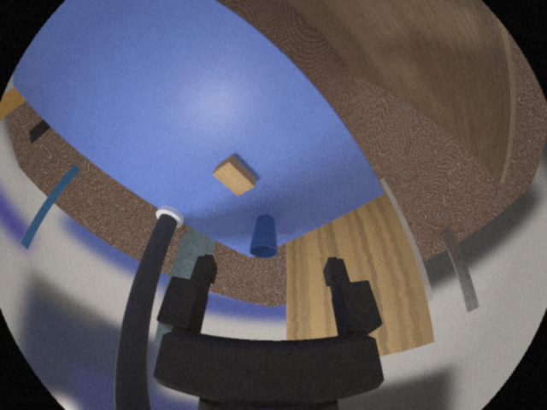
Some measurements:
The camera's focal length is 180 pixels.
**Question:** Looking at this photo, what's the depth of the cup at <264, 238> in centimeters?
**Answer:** 42.1 cm

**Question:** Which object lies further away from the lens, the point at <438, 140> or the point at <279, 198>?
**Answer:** the point at <438, 140>

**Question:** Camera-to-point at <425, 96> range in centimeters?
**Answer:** 32.7 cm

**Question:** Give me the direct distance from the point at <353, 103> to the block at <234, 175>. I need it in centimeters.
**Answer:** 109.1 cm

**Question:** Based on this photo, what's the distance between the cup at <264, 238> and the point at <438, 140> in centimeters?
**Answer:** 175.4 cm

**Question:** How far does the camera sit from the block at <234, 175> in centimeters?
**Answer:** 34.8 cm

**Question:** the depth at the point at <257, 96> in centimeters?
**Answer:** 26.0 cm

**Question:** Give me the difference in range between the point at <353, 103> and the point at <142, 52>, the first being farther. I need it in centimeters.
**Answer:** 83.1 cm

